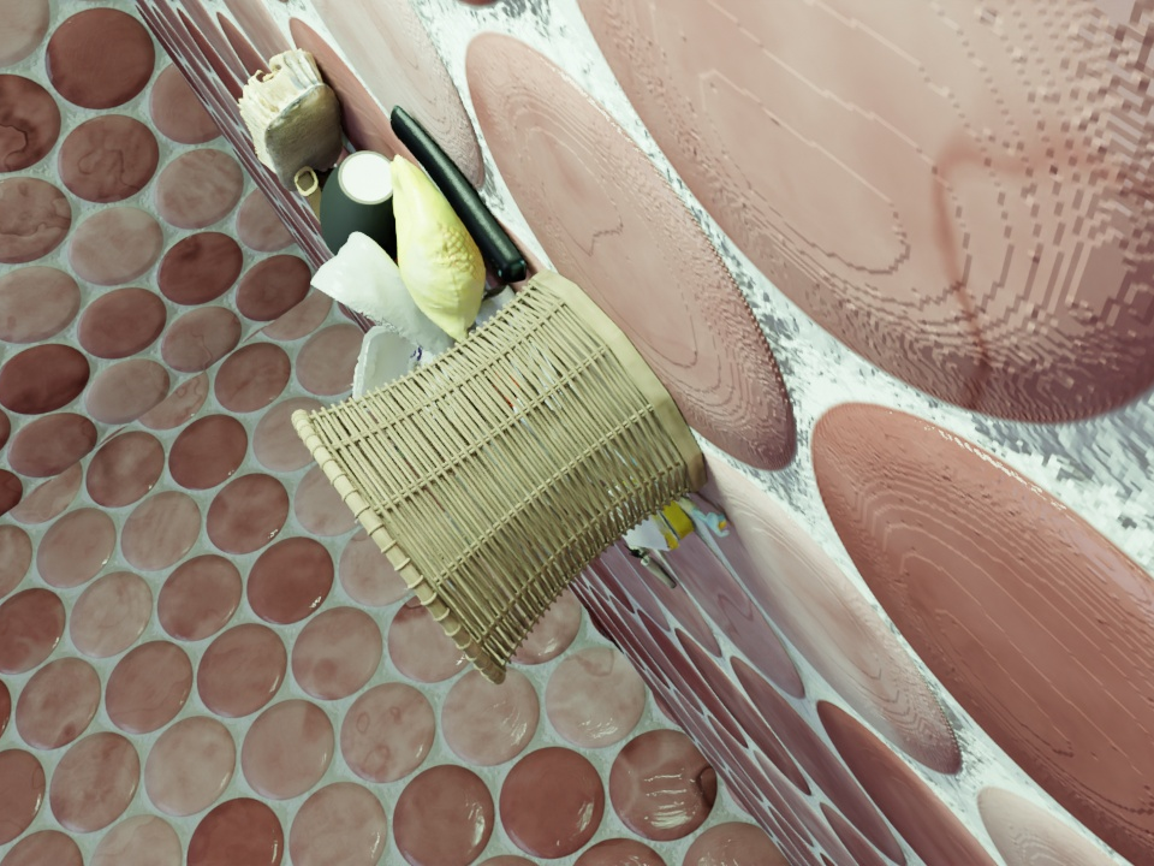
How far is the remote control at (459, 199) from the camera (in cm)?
79.1
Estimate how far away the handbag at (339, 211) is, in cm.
110.8
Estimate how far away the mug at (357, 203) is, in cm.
99.5
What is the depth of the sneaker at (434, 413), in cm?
140.2
